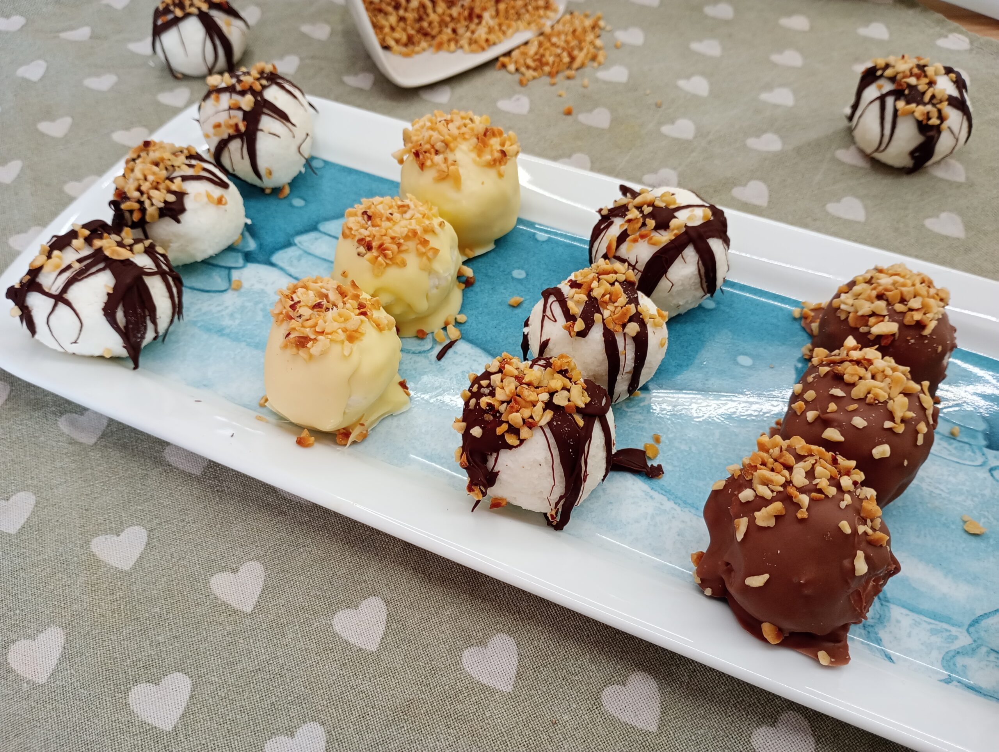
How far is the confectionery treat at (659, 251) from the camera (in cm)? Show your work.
Edges: (588, 250), (728, 250)
Actual size ~ 4.0 cm
Apparent size = 728 - 588 = 140 px
Focal length ~ 810 px
Depth = focal length * actual size / apparent size = 810 * 4.0 / 140 = 23.1 cm
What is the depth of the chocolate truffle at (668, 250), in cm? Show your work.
Edges: (588, 248), (728, 248)
Actual size ~ 4.0 cm
Apparent size = 728 - 588 = 140 px
Depth = focal length * actual size / apparent size = 810 * 4.0 / 140 = 23.1 cm
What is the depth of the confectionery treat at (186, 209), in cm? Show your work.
Edges: (124, 163), (238, 239)
Actual size ~ 4.2 cm
Apparent size = sqrt((238 - 124)**2 + (239 - 163)**2) = 137 px
Depth = focal length * actual size / apparent size = 810 * 4.2 / 137 = 24.8 cm
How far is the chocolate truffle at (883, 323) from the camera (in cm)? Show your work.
Edges: (808, 307), (947, 360)
Actual size ~ 3.7 cm
Apparent size = sqrt((947 - 808)**2 + (360 - 307)**2) = 149 px
Depth = focal length * actual size / apparent size = 810 * 3.7 / 149 = 20.1 cm
